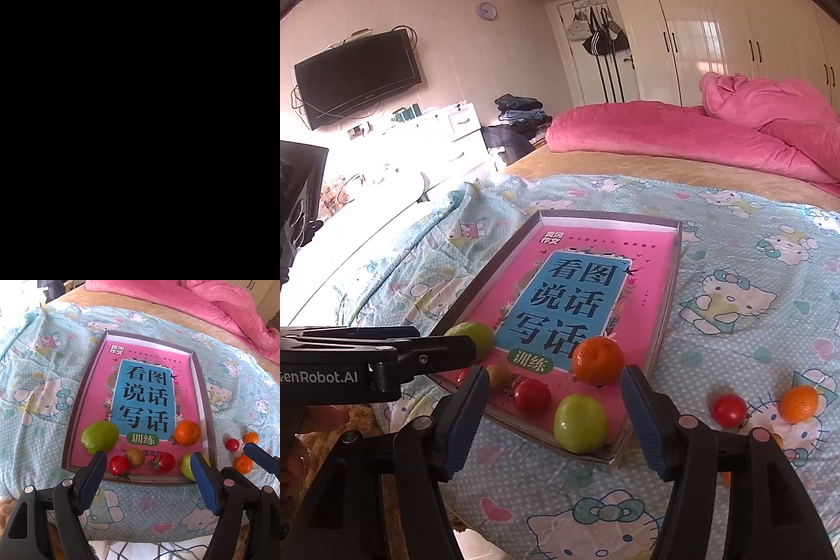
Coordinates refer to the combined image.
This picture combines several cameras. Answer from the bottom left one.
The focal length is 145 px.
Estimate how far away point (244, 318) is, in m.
0.511
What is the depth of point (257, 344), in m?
0.559
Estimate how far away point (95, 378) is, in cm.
24.9
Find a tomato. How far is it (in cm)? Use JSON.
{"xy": [119, 465], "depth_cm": 17.1}
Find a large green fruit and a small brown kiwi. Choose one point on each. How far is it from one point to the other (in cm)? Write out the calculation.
Large green fruit: at (99, 437), depth ≈ 17.1 cm
Small brown kiwi: at (135, 456), depth ≈ 18.6 cm
Difference across the image ≈ 5.0 cm
Depth difference = 18.6 − 17.1 = 1.5 cm
Distance = √(difference across the image² + depth difference²) = √(5.0² + 1.5²) = 5.2 cm
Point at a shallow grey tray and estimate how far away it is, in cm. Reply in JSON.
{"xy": [208, 419], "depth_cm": 25.1}
